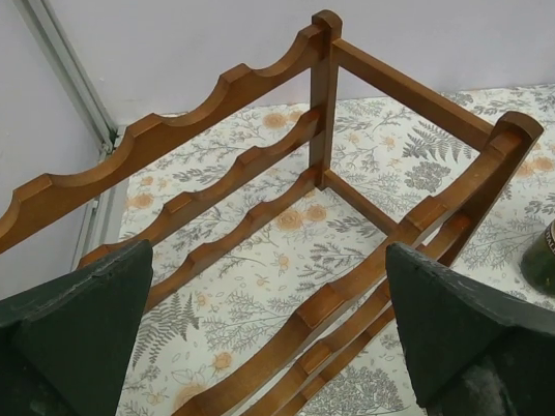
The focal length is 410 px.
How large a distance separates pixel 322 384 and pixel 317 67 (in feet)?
1.10

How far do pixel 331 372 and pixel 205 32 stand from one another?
48.9 cm

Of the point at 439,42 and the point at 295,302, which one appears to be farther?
the point at 439,42

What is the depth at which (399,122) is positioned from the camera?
67.9cm

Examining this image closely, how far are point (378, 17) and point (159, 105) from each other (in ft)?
1.26

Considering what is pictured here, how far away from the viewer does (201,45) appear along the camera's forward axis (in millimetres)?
603

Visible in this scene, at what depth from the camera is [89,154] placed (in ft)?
2.26

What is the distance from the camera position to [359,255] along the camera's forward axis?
54.1cm

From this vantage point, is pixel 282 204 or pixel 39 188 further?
pixel 282 204

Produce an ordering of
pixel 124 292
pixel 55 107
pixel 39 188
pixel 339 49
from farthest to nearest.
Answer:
pixel 55 107
pixel 339 49
pixel 39 188
pixel 124 292

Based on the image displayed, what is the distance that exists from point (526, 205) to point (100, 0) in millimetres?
657

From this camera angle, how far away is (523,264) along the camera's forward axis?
0.51 meters

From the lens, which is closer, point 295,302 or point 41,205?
point 41,205

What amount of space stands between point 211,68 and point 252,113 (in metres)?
0.11

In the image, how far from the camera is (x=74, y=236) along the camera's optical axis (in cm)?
62.1

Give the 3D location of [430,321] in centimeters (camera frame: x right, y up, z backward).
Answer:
(4.1, -3.1, -11.0)

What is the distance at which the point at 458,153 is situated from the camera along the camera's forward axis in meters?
0.63

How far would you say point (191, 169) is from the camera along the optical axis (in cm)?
64.2

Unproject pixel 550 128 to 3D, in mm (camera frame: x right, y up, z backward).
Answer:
(444, 129, -654)

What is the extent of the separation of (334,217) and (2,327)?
52.4cm

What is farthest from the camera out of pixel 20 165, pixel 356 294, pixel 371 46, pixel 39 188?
pixel 371 46

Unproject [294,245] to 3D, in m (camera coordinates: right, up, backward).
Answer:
(0.023, -0.051, -0.554)

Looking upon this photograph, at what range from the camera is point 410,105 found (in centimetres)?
36.8
